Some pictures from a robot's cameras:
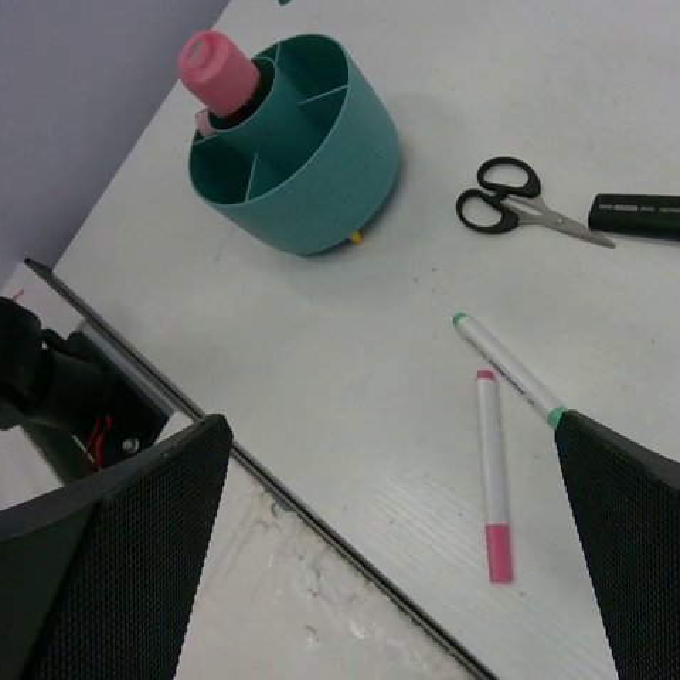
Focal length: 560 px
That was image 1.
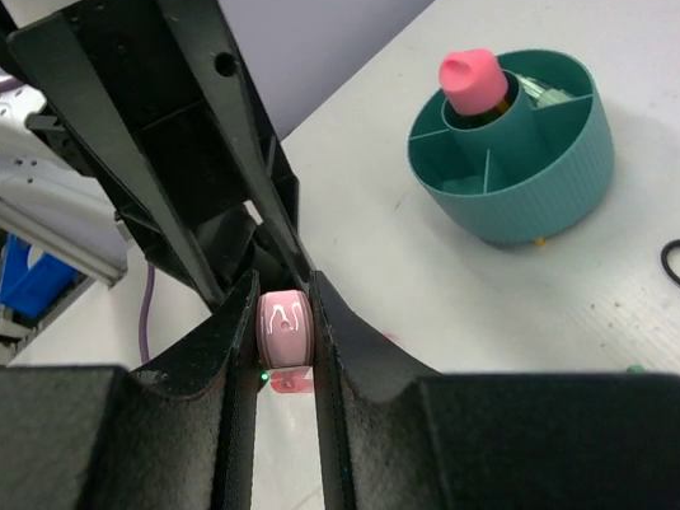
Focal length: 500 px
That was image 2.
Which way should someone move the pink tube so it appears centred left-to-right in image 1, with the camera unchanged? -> right
